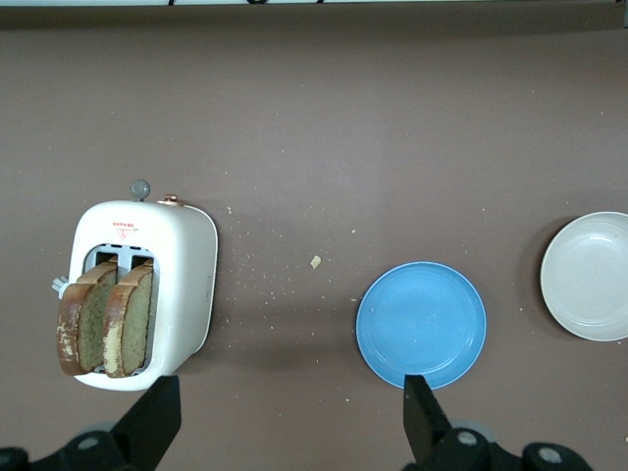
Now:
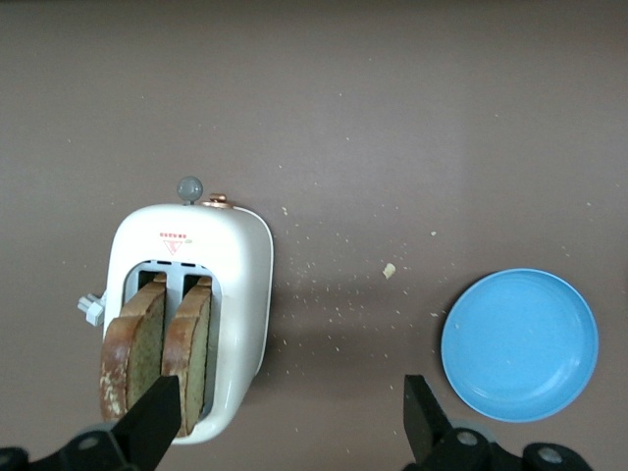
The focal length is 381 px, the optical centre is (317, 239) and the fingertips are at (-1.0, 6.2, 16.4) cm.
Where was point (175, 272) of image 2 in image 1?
[124, 253]
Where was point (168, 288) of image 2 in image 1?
[119, 266]
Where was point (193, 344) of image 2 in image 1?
[130, 305]
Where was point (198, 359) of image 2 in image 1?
[138, 319]
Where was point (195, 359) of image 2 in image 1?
[134, 318]
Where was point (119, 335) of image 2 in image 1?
[73, 295]
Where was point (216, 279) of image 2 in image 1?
[156, 259]
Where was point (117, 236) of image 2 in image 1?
[79, 225]
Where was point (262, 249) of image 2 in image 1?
[201, 239]
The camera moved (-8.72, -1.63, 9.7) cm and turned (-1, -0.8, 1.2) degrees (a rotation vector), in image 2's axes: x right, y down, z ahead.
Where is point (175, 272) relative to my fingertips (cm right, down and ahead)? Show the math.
Match in image 1: (124, 253)
Lens distortion: small
Without the rotation = (124, 253) rotated by (1, 0.8, -1.2) degrees = (131, 250)
Disparity in x = 131 - 175 = -44 px
Pixels from centre = 131 - 317 = -186 px
Depth = (focal length * move right - pixels from centre * move ahead) / disparity = (381 * (-8.72) - (-186) * 9.7) / (-44) = (-3322.32 - (-1804.2)) / (-44) = -1518.12 / (-44) = 34.5 cm
Right of the camera = (x - centre x) * depth / focal length = (175 - 317) * 34.5 / 381 = -12.9 cm
Down from the camera = (y - centre y) * depth / focal length = (272 - 239) * 34.5 / 381 = 3.0 cm
From the fingertips = (right, down, depth) - fingertips = (-12.9, 3.0, 34.5) - (-1.0, 6.2, 16.4) = (-11.9, -3.2, 18.1) cm
Between the fingers? no
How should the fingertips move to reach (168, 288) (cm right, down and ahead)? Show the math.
Match in image 1: (119, 266)
Lens distortion: small
Without the rotation = (119, 266) rotated by (1, 0.8, -1.2) degrees = (126, 263)
Disparity in x = 126 - 168 = -42 px
Pixels from centre = 126 - 317 = -191 px
Depth = (focal length * move right - pixels from centre * move ahead) / disparity = (381 * (-8.72) - (-191) * 9.7) / (-42) = (-3322.32 - (-1852.7)) / (-42) = -1469.62 / (-42) = 35.0 cm
Right of the camera = (x - centre x) * depth / focal length = (168 - 317) * 35.0 / 381 = -13.7 cm
Down from the camera = (y - centre y) * depth / focal length = (288 - 239) * 35.0 / 381 = 4.5 cm
From the fingertips = (right, down, depth) - fingertips = (-13.7, 4.5, 35.0) - (-1.0, 6.2, 16.4) = (-12.7, -1.7, 18.6) cm
Between the fingers? no
